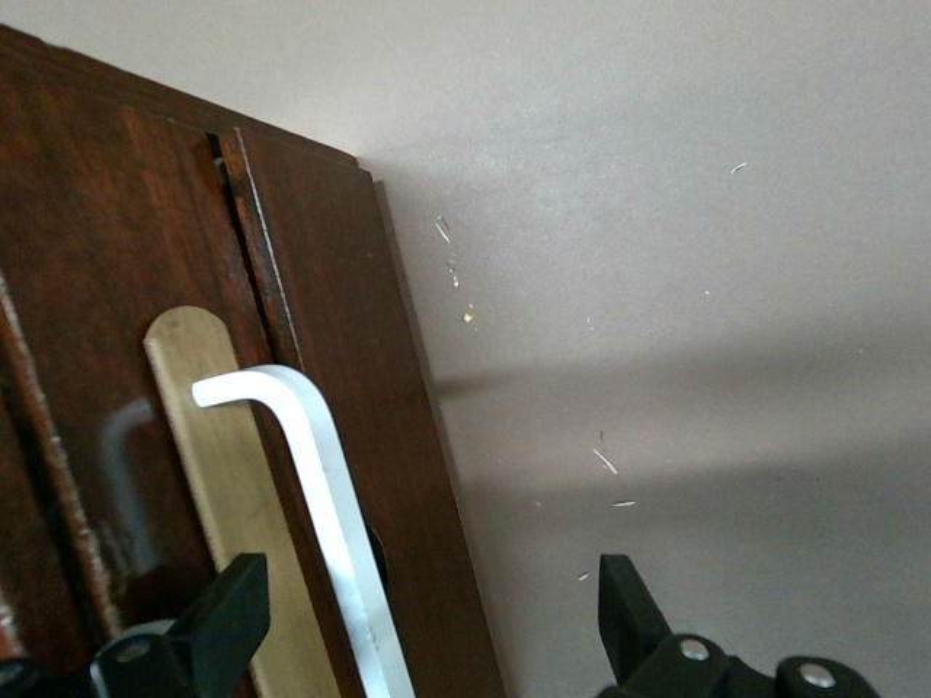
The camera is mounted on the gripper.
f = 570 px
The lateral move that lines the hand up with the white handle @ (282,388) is 38 mm left.
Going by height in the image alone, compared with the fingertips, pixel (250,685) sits lower.
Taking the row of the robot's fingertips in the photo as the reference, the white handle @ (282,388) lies above it.
